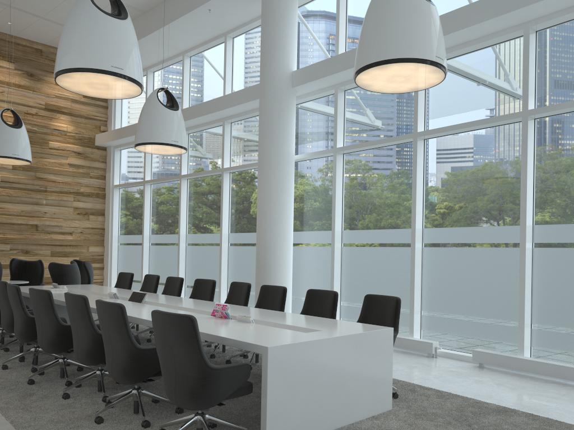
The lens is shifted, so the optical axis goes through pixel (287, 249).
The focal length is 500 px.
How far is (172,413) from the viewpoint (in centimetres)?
419

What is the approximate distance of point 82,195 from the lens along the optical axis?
13611 millimetres

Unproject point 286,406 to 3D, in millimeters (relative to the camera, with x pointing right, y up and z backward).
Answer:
(-6, -1114, -3514)

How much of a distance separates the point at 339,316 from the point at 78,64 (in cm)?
557

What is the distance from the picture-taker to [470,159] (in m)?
6.80

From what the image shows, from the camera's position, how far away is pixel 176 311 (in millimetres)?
5323

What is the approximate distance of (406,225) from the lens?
757 centimetres

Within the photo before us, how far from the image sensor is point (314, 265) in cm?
897

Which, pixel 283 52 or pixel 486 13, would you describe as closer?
pixel 486 13

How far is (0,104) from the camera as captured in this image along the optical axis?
12.3 metres

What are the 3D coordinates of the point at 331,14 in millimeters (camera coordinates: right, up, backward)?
(791, 4176, -8818)

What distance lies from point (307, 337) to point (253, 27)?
8469mm

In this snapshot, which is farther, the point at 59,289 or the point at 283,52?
the point at 283,52

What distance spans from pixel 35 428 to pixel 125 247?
34.0 ft

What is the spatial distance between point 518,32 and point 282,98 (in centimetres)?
382

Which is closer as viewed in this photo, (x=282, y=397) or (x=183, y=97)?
(x=282, y=397)

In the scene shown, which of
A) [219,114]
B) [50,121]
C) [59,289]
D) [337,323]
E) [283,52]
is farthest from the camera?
[50,121]

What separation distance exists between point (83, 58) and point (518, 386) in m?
5.59

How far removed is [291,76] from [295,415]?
6631mm

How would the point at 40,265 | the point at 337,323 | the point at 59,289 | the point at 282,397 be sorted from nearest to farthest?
the point at 282,397
the point at 337,323
the point at 59,289
the point at 40,265

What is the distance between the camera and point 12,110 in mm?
9862

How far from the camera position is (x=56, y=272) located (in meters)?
9.13

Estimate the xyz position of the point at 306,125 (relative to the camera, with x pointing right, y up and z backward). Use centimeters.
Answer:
(37, 229, -920)
